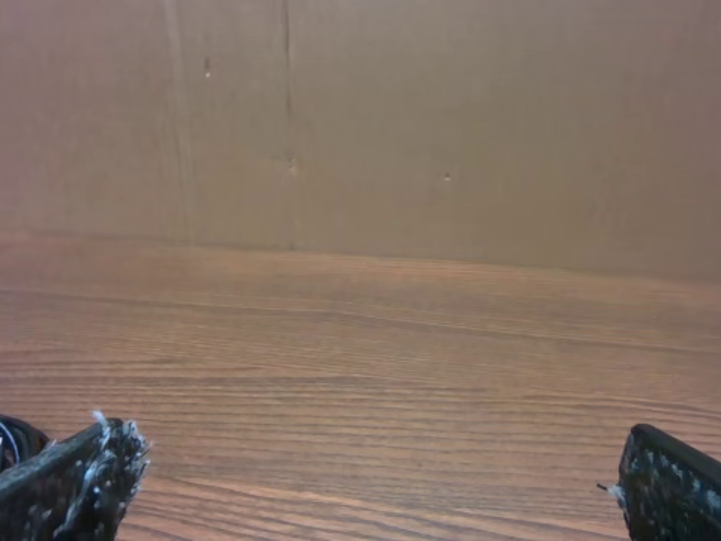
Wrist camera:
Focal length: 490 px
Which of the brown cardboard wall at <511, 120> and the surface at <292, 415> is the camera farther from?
the brown cardboard wall at <511, 120>
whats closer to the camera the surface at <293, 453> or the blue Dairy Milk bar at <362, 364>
not visible
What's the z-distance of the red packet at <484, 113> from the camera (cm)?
not in frame
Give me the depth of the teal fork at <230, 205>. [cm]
no teal fork in view
